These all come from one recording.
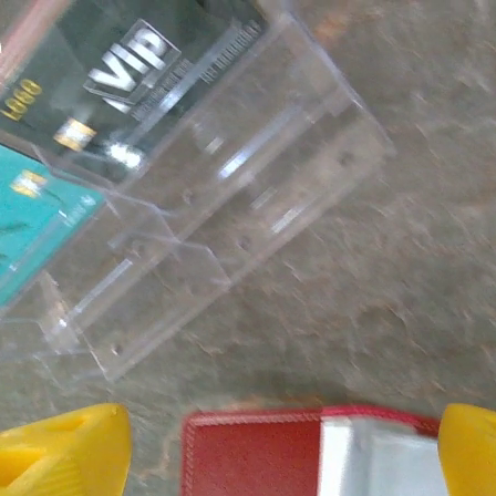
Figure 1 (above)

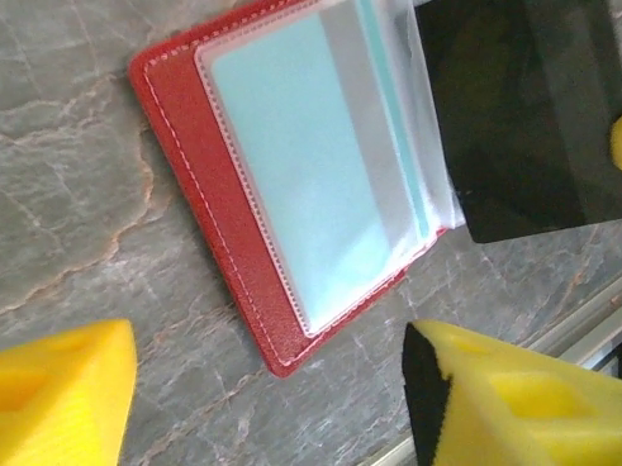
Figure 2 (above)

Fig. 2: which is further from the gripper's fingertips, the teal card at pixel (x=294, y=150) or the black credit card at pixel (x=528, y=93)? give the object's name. black credit card
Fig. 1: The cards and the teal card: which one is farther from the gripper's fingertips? teal card
